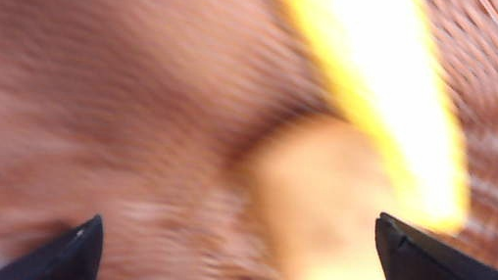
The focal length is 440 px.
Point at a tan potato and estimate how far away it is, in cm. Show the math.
Position in the image: (319, 183)
Endpoints: (275, 258), (400, 210)
Apparent span = √((400 - 275)² + (258 - 210)²) = 134 px
Physical span ≈ 6.4 cm
Depth = focal length · physical span / apparent span = 440 · 6.4 / 134 = 21.0 cm
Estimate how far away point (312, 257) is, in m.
0.203
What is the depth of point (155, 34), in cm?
19.4
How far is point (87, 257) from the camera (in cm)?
11.7
